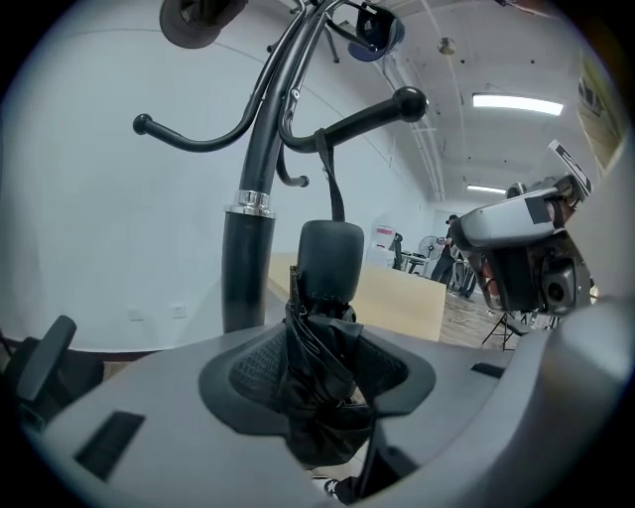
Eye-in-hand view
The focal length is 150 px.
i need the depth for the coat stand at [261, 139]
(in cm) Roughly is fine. ~12 cm
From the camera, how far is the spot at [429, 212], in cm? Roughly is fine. ~504 cm
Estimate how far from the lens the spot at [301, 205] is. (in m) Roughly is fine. ~1.24 m
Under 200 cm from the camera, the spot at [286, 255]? yes
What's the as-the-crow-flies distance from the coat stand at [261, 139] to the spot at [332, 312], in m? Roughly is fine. ~0.16 m
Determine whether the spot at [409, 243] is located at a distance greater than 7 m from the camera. no
